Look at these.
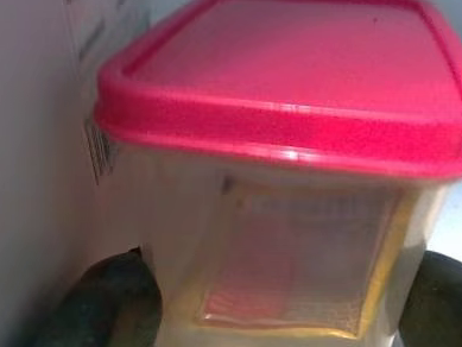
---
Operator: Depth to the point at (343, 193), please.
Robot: 7.0 cm.
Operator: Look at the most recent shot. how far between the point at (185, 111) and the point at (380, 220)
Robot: 3.3 cm.
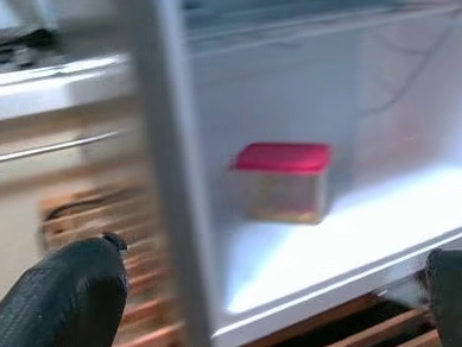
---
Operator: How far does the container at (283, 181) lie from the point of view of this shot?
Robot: 48.5 cm.
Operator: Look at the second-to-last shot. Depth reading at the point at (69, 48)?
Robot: 8.6 cm.
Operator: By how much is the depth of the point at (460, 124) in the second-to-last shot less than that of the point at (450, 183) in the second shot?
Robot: 48.8 cm.
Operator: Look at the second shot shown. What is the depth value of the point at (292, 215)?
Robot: 49.9 cm.
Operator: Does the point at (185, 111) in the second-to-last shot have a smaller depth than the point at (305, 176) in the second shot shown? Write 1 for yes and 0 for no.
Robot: 1
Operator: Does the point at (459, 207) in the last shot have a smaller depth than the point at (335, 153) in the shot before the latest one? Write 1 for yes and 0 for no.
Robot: 0
